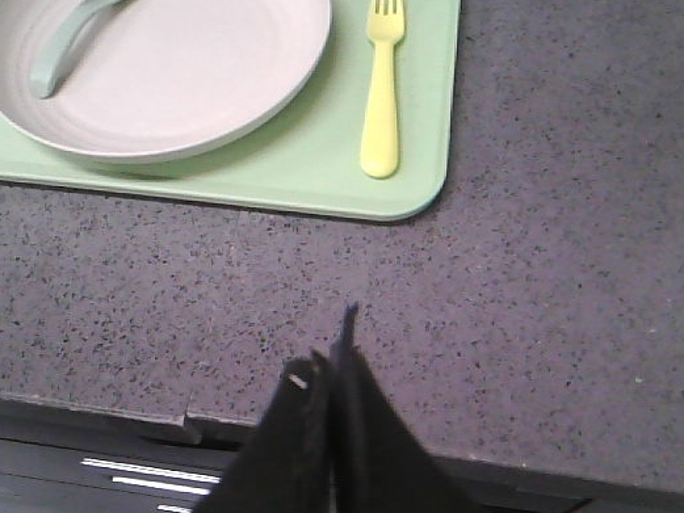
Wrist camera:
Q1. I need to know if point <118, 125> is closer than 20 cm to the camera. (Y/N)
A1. N.

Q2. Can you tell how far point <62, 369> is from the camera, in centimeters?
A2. Around 32.2 cm.

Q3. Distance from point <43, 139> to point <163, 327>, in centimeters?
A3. Around 12.6 cm.

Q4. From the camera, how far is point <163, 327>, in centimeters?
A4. Around 33.2 cm.

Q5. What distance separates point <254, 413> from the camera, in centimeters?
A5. Around 30.9 cm.

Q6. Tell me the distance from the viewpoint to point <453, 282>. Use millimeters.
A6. Around 340 mm.

